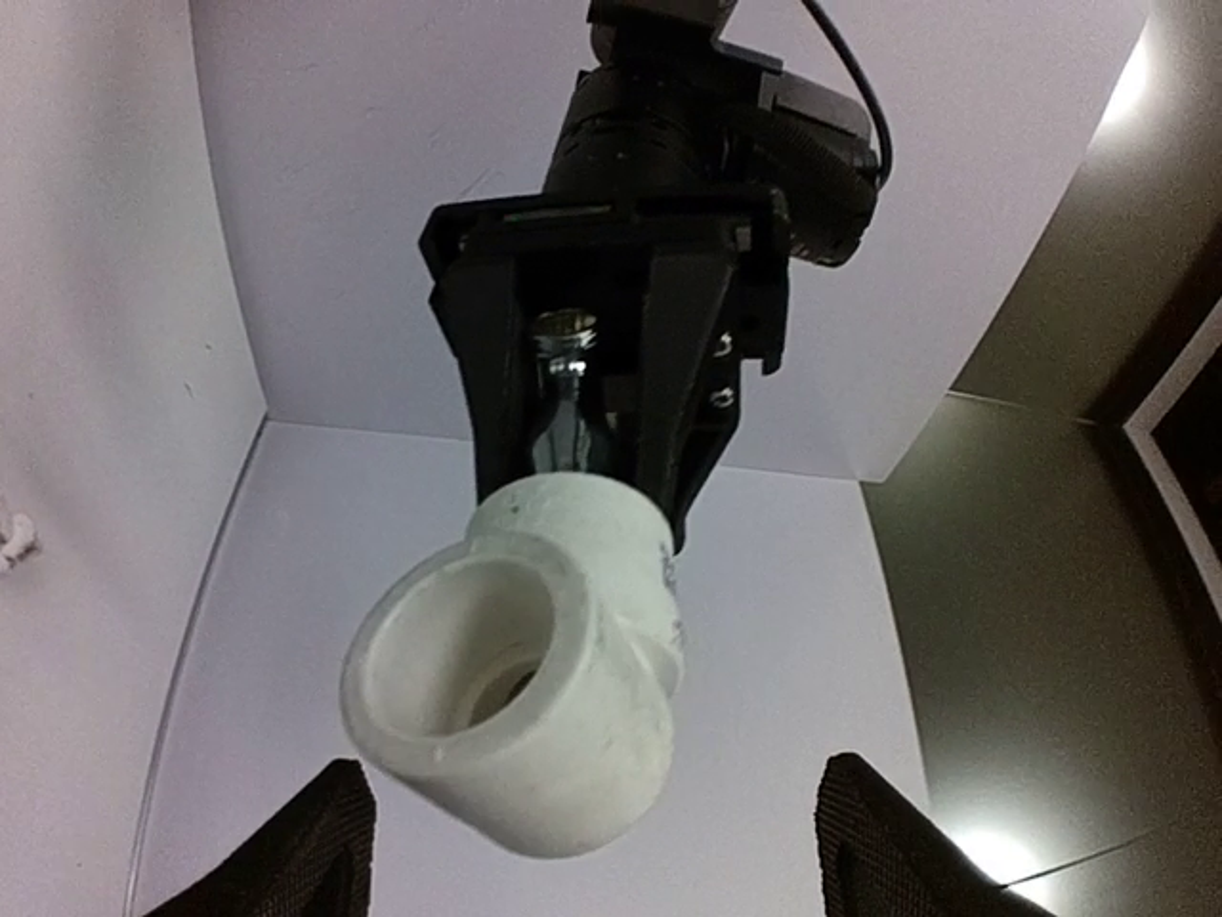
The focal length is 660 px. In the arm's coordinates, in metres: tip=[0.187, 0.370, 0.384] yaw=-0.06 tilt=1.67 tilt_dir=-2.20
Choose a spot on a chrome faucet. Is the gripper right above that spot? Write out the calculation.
Chrome faucet: pixel (564, 381)
Where the gripper would land: left of the image
Error right in the image ≈ -0.011 m, ignoring height (the point only appears right of the landing spot because of the viewpoint)
Error up in the image ≈ -0.085 m
Image right, in the arm's axes = (cos(yaw), sin(yaw)) = (cos(-0.06), sin(-0.06)) = (0.998, -0.060)
Image up, in the arm's axes = (-sin(yaw), cos(yaw)) = (0.060, 0.998)
Move = error right * image right + error up * image up = -0.011 * (0.998, -0.060) + (-0.085) * (0.060, 0.998) = (-0.016, -0.084) m
New position = tip + move = (0.187, 0.370) + (-0.016, -0.084) = (0.171, 0.286) m
Distance to move = sqrt((-0.016)^2 + (-0.084)^2) = 0.086 m
Lined up (within 0.02 m)? 0.086 >= 0.02, so no
